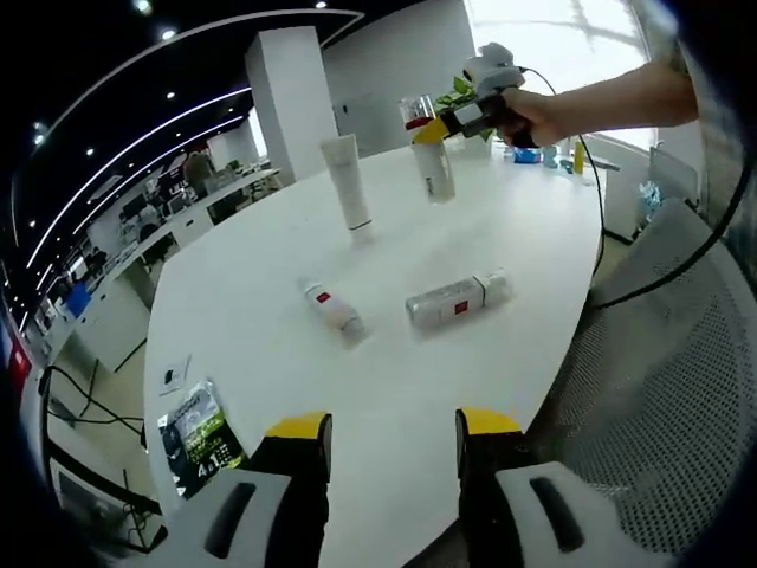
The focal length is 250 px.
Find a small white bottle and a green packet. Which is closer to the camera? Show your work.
Small white bottle: at (442, 304), depth ≈ 24.8 cm
Green packet: at (201, 444), depth ≈ 17.6 cm
Depths: 17.6 < 24.8
Closer to the camera: green packet
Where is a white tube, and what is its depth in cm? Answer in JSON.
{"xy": [340, 150], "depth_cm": 31.8}
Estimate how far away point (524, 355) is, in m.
0.209
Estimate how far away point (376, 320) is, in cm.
28.1
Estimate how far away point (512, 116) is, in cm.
23.7
